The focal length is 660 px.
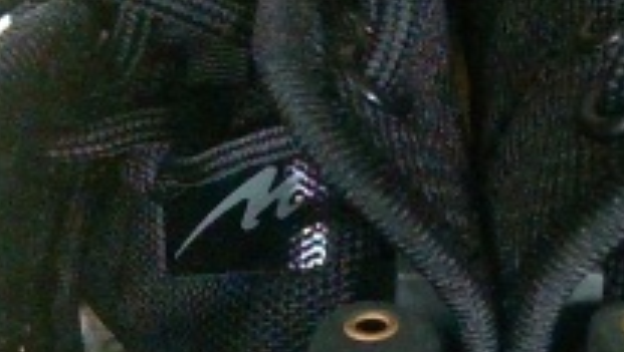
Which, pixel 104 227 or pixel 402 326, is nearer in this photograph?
pixel 402 326

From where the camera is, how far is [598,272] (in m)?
0.077

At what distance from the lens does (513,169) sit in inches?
3.45

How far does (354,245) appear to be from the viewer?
0.090m

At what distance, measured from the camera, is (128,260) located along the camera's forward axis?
0.099 metres

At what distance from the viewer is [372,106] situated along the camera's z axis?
0.086 metres

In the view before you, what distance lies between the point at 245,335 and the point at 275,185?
0.069 ft

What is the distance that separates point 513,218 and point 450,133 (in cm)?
1.5

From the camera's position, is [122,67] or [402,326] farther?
[122,67]

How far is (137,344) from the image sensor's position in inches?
3.87

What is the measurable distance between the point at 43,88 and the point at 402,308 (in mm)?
54

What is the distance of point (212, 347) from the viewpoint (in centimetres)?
9.3

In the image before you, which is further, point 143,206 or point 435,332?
point 143,206

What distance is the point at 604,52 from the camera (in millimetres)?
81

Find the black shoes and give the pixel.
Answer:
[465, 124]

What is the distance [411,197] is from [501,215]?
0.58 inches

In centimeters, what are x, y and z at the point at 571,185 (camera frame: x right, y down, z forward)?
(3.3, 0.1, 8.0)

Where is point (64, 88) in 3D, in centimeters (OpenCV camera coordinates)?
(-3.2, -1.1, 9.2)
